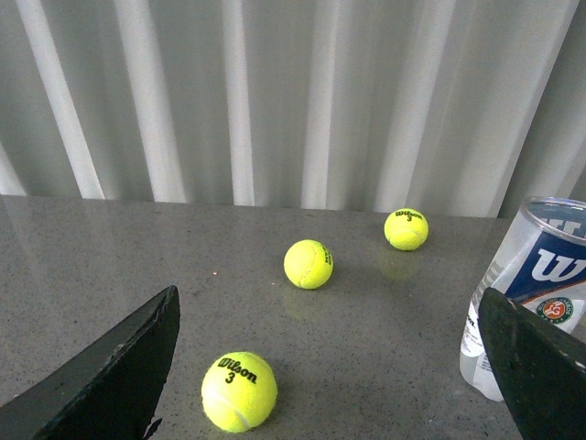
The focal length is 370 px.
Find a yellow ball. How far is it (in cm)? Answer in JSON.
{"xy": [239, 387], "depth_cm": 31.3}
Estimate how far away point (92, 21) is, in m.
0.563
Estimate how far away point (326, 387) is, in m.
0.382
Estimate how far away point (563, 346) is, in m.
0.075
